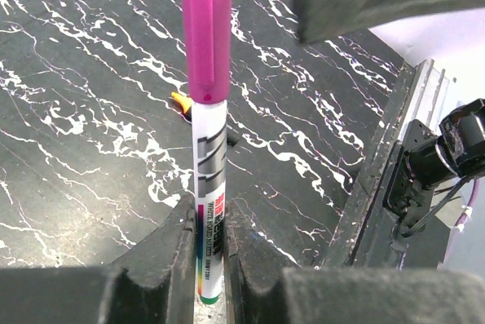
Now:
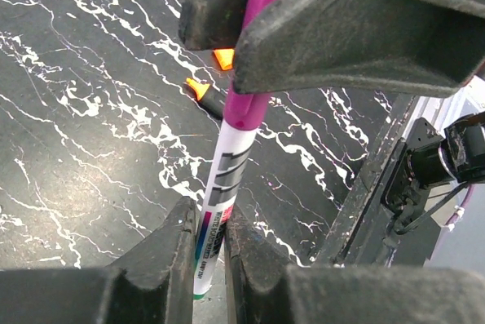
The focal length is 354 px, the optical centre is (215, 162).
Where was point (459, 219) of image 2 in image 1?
[468, 219]
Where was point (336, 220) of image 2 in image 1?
[338, 227]
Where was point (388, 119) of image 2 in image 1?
[381, 123]
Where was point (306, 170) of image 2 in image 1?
[301, 177]
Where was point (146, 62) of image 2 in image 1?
[130, 80]
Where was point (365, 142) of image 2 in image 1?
[360, 146]
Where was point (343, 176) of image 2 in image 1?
[341, 181]
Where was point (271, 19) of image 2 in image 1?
moved
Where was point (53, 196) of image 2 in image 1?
[37, 215]
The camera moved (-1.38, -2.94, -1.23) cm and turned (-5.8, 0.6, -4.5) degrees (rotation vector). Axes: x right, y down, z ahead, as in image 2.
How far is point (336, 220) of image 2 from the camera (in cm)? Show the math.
Match in image 1: (338, 227)
Lens distortion: small
Without the rotation = (338, 227) rotated by (5.8, -0.6, 4.5) degrees = (328, 199)
Parallax in y = 199 − 220 = -21 px
Pixels from centre = 199 − 162 = 37 px
Depth = (focal length × move down − pixels from centre × move ahead) / parallax = (354 × (-2.94) − 37 × (-1.23)) / (-21) = (-1040.76 − (-45.51)) / (-21) = -995.25 / (-21) = 47.4 cm
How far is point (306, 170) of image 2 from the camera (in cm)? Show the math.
Match in image 1: (301, 177)
Lens distortion: small
Without the rotation = (301, 177) rotated by (5.8, -0.6, 4.5) degrees = (297, 148)
Parallax in y = 148 − 170 = -22 px
Pixels from centre = 148 − 162 = -14 px
Depth = (focal length × move down − pixels from centre × move ahead) / parallax = (354 × (-2.94) − (-14) × (-1.23)) / (-22) = (-1040.76 − 17.22) / (-22) = -1057.98 / (-22) = 48.1 cm
